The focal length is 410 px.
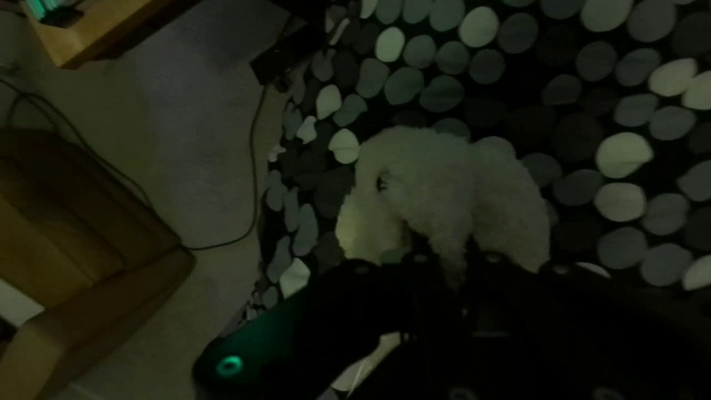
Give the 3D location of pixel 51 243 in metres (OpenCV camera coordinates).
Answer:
(-0.865, 0.118, 1.151)

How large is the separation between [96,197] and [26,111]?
0.538 meters

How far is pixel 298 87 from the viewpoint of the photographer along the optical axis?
701 millimetres

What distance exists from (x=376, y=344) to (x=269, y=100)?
130.1cm

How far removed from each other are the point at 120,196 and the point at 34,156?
10.80 inches

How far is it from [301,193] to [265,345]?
0.584 meters

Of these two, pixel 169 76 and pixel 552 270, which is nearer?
pixel 552 270

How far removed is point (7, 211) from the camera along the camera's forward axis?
1.156 metres

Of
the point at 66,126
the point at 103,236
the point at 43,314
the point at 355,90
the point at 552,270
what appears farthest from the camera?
the point at 66,126

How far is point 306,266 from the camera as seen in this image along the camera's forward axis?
63.1cm

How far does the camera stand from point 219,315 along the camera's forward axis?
1.612 meters

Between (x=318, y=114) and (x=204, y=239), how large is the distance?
1077 mm

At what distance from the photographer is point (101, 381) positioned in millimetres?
1621

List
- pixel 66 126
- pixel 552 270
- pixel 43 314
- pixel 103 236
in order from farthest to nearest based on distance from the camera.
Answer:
pixel 66 126 → pixel 103 236 → pixel 43 314 → pixel 552 270

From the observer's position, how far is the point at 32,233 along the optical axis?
3.795 feet

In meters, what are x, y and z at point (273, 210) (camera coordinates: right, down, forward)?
(-0.159, 0.016, 0.759)

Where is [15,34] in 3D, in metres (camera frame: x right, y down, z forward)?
(-1.251, -0.613, 1.491)

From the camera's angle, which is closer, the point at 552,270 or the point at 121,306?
the point at 552,270

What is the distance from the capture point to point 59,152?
1.425 meters

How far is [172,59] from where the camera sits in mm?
1373

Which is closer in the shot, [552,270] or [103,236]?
[552,270]

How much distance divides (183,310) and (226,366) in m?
1.739

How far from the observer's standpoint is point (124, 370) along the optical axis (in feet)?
5.578
